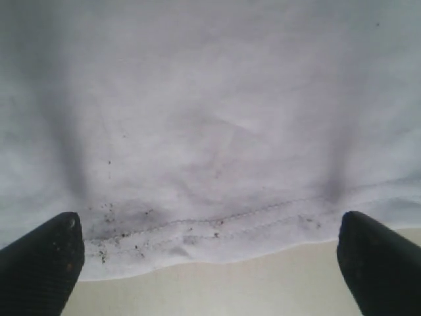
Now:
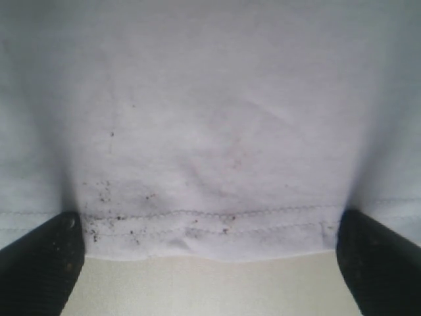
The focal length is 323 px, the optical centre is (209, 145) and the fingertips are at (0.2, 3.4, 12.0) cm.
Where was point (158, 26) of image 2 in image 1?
[136, 68]
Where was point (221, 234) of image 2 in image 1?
[214, 238]
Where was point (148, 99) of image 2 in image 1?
[136, 129]
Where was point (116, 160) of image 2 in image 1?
[116, 184]
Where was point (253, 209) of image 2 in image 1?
[238, 212]
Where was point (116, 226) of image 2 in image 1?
[122, 243]
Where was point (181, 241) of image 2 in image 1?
[181, 249]
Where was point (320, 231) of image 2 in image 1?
[300, 223]
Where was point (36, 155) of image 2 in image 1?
[47, 189]
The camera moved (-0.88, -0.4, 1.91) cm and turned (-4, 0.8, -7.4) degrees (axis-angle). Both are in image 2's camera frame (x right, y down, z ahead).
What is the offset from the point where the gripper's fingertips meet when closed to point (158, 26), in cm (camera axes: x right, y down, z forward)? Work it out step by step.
Same point in image 1: (136, 68)
Lens distortion: small
Corrected for the turn = (136, 68) rotated by (4, -0.8, 7.4) degrees = (142, 34)
Disparity in x = 142 - 158 = -16 px
Pixels from centre = 142 - 209 = -67 px
Depth = (focal length · move right - pixels from centre · move ahead) / disparity = (323 · (-0.88) - (-67) · 1.91) / (-16) = (-284.24 - (-127.97)) / (-16) = -156.27 / (-16) = 9.8 cm
Right of the camera = (x - centre x) · depth / focal length = (158 - 209) · 9.8 / 323 = -1.5 cm
Down from the camera = (y - centre y) · depth / focal length = (26 - 145) · 9.8 / 323 = -3.6 cm
Offset = (right, down, depth) - fingertips = (-1.5, -3.6, 9.8) - (0.2, 3.4, 12.0) = (-1.7, -7.0, -2.2) cm
Is that point where the fingertips would close? no
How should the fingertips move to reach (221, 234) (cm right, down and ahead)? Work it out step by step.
Same point in image 1: (214, 238)
Lens distortion: small
Corrected for the turn = (214, 238) rotated by (4, -0.8, 7.4) degrees = (199, 214)
Disparity in x = 199 - 221 = -22 px
Pixels from centre = 199 - 209 = -10 px
Depth = (focal length · move right - pixels from centre · move ahead) / disparity = (323 · (-0.88) - (-10) · 1.91) / (-22) = (-284.24 - (-19.1)) / (-22) = -265.14 / (-22) = 12.1 cm
Right of the camera = (x - centre x) · depth / focal length = (221 - 209) · 12.1 / 323 = 0.4 cm
Down from the camera = (y - centre y) · depth / focal length = (234 - 145) · 12.1 / 323 = 3.3 cm
Offset = (right, down, depth) - fingertips = (0.4, 3.3, 12.1) - (0.2, 3.4, 12.0) = (0.2, -0.1, 0.1) cm
Is that point where the fingertips would close? yes
